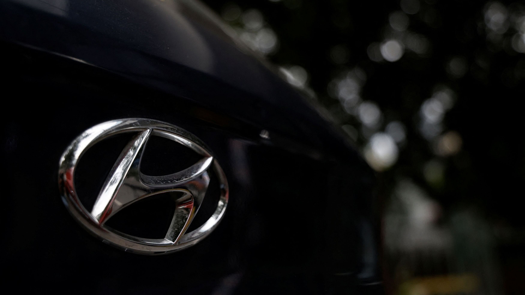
[INFO] distance from the spot at 151,163 to the chrome car badge at 143,186: 19 mm
[INFO] the spot at 82,148 z-depth: 316 mm
[INFO] camera proximity the spot at 298,244 vs the chrome car badge: the chrome car badge
[INFO] nearer of the spot at 288,221 and the spot at 151,163: the spot at 151,163
[INFO] distance from the spot at 288,221 to the spot at 298,244: 21 mm
